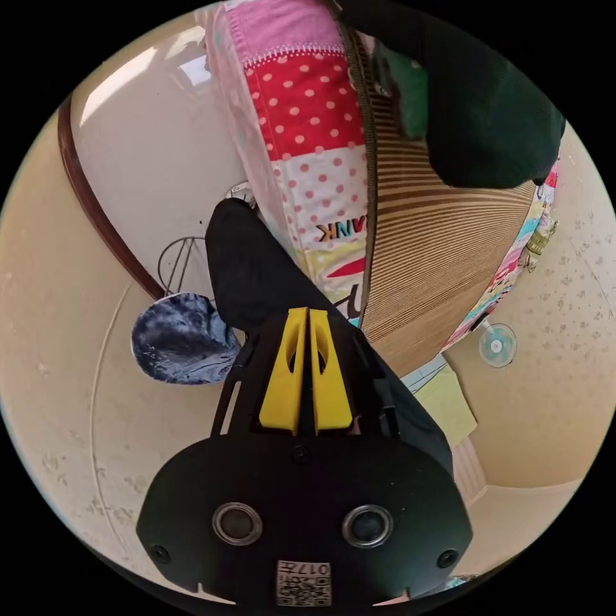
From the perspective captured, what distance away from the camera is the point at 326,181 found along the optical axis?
6.86 inches

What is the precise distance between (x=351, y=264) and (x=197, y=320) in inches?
17.87

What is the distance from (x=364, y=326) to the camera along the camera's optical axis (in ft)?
1.515

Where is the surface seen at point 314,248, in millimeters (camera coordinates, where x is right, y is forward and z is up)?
(5, 250, 94)

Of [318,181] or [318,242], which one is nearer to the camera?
[318,181]

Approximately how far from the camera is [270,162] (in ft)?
0.525

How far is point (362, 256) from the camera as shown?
0.271m

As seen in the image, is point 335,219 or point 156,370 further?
point 156,370

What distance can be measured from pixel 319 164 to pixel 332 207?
5.7cm

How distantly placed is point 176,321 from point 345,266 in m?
0.478

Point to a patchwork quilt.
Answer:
(308, 109)

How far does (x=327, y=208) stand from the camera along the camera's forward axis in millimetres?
202

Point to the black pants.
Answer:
(256, 276)

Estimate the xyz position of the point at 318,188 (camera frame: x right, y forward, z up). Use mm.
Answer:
(9, 180, 145)

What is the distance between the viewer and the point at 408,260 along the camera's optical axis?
0.320 metres

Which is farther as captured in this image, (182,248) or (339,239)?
(182,248)

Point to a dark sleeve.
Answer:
(487,109)

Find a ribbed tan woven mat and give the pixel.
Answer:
(423, 251)

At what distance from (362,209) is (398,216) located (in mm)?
69

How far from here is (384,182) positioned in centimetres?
18.3

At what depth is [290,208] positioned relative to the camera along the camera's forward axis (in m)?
0.208
